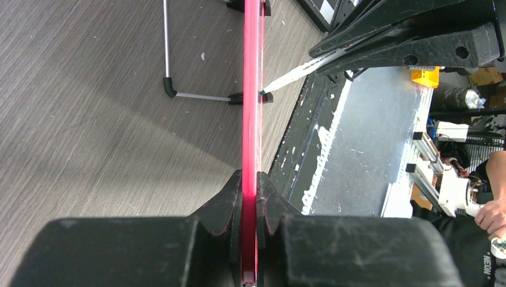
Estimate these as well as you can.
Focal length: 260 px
For alignment with the marker, the direction of travel is right.
Only counting the approach direction, the marker is forward of the fingertip plane by 111 mm.
